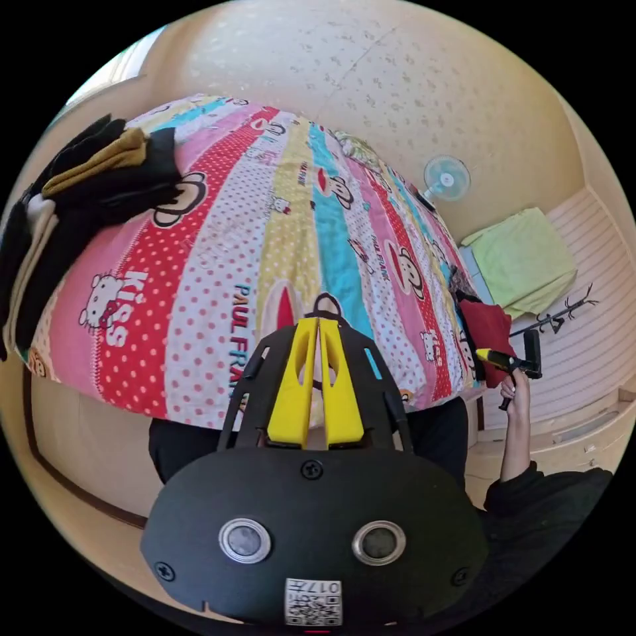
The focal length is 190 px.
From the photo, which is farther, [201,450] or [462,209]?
[462,209]

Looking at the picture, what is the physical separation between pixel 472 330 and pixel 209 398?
97.8 centimetres

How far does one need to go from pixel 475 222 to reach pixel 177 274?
2.850 meters

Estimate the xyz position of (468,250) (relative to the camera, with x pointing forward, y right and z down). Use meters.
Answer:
(1.871, 1.917, -0.984)

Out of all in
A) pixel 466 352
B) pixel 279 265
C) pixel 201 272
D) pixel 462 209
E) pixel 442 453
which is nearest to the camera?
pixel 201 272

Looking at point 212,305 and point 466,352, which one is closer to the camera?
point 212,305

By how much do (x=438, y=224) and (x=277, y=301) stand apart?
1588 millimetres

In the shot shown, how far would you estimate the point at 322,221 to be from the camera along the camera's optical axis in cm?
48.6

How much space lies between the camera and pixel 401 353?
442mm

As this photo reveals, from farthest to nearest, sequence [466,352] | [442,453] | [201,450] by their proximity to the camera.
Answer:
[466,352] → [442,453] → [201,450]

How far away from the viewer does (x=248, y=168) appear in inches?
16.66

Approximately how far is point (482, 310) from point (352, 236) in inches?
26.92

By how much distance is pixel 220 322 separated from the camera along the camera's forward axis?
0.259 m

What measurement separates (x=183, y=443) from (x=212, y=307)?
0.213 metres

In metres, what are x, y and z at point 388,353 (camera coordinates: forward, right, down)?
(0.422, 0.159, 0.066)

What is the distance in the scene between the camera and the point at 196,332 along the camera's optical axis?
9.29 inches

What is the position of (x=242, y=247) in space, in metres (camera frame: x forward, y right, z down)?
(0.323, -0.151, -0.150)

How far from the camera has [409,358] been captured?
1.482 ft

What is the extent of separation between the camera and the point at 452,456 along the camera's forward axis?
453mm

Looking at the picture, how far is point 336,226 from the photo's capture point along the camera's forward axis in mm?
516

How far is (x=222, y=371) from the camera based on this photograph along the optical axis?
24.2 cm

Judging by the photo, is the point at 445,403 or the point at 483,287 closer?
the point at 445,403

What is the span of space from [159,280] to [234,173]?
391mm
